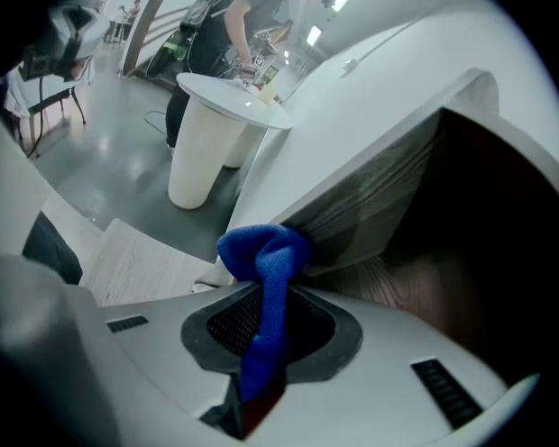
Operator: Could you work out the distance between the blue cloth located at <264, 269> and the grey wooden shelf located at <374, 202>? Give it in inches.
Robot: 3.8 inches
Operator: camera to the blue cloth located at <264, 269> distance pls
Give it in inches.
Robot: 4.1 inches
Operator: The grey wooden shelf located at <374, 202> and the point at <194, 152>: which of them is farther from the lens?
Robot: the point at <194, 152>
Operator: Relative to the camera, is the point at <368, 208> farther off than the point at <365, 261>? (Y/N)
Robot: N
Operator: Range to the point at <293, 257>? Give it in inches.
Robot: 4.4 inches
Operator: How far does the camera sit from the point at <161, 235>? Give it in inches.
Robot: 27.0 inches
